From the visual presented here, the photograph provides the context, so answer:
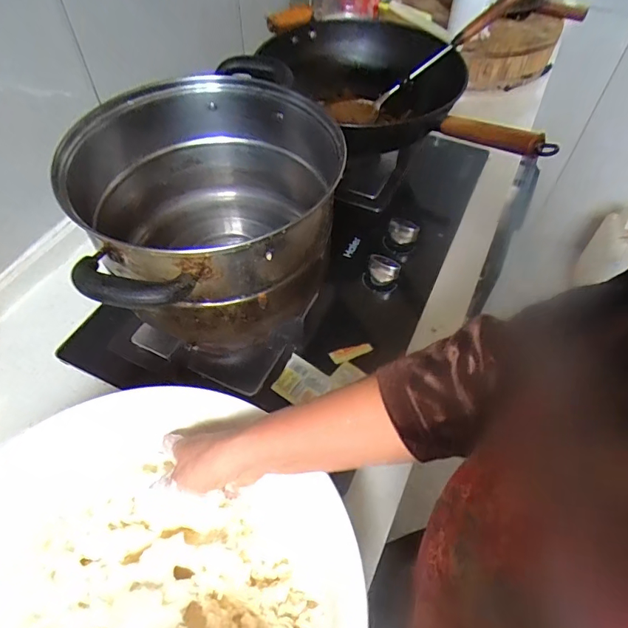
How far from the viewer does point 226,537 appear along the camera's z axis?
441 millimetres

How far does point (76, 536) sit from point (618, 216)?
1734 millimetres

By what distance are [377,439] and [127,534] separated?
0.283m

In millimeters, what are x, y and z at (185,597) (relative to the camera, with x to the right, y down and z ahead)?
(-114, 252, 408)

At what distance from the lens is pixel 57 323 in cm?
63.1

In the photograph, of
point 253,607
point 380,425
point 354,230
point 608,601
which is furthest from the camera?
point 354,230

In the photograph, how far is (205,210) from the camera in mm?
660

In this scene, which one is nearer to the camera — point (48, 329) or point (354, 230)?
point (48, 329)

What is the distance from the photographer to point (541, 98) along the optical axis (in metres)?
1.228

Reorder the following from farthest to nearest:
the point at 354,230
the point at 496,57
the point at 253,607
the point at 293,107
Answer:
the point at 496,57
the point at 354,230
the point at 293,107
the point at 253,607

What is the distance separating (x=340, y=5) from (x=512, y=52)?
0.422 metres

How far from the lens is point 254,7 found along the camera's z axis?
0.876 m

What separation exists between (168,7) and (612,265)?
1.488 meters

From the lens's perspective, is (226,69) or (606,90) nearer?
(226,69)

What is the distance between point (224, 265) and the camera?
417 millimetres

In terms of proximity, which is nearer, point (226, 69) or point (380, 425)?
point (380, 425)

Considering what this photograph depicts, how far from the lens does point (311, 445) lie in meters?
0.360

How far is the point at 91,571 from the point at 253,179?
1.664 feet

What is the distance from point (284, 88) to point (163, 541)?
1.685 ft

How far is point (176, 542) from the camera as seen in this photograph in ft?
1.425

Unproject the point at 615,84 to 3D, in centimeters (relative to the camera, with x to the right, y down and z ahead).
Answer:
(93.7, -71.4, 142.4)

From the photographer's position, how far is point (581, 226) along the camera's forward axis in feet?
6.038

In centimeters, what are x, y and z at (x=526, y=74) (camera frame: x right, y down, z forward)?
(51.3, -57.8, 110.6)
